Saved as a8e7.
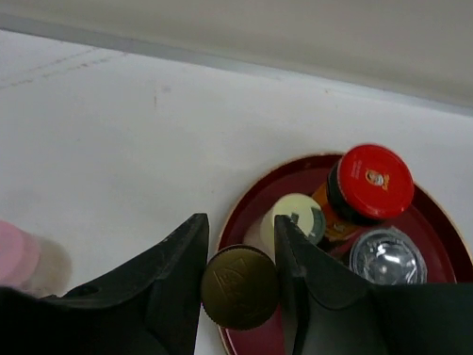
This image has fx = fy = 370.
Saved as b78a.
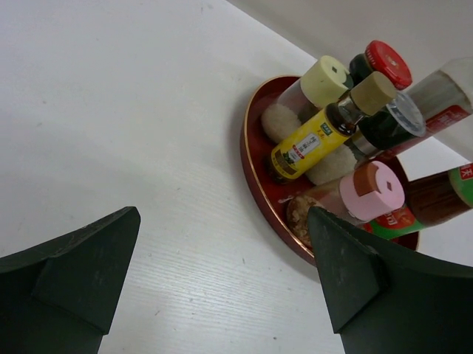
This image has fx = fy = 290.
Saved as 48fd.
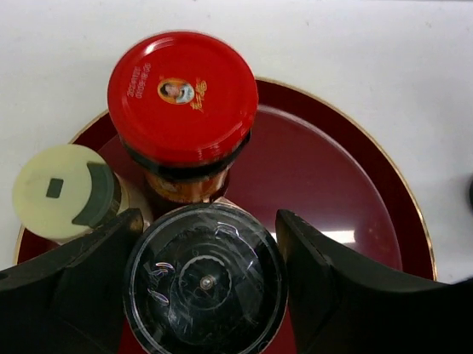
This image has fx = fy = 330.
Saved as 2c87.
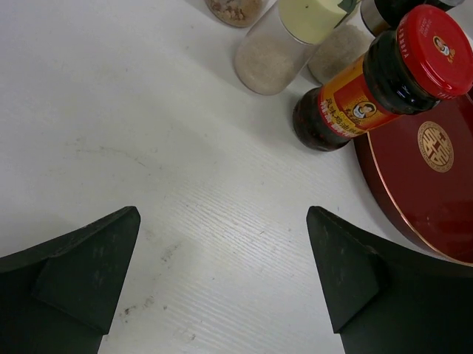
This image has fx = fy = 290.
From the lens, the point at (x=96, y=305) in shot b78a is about 4 inches away.
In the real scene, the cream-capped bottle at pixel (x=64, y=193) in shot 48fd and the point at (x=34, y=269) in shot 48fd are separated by 3 inches, point to point.
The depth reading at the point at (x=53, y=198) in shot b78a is 9 inches.
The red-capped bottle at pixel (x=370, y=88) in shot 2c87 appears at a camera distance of 8 inches.
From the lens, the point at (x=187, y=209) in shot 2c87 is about 9 inches away.
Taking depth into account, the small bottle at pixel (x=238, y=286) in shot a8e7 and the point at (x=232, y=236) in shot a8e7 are 11 inches apart.
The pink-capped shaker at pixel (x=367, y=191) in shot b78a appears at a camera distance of 10 inches.
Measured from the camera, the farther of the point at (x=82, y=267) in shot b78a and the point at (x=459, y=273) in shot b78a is the point at (x=82, y=267) in shot b78a.
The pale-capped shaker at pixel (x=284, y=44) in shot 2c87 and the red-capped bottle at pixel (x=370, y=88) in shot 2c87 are 3 inches apart.
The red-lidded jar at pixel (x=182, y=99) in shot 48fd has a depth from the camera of 6 inches.
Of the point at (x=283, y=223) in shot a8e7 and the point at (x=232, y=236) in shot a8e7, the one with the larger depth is the point at (x=232, y=236) in shot a8e7.
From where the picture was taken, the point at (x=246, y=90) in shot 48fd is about 6 inches away.
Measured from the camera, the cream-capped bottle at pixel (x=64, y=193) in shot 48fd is 6 inches away.
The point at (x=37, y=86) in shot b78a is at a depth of 10 inches.
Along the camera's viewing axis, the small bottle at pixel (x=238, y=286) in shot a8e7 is 4 inches out.
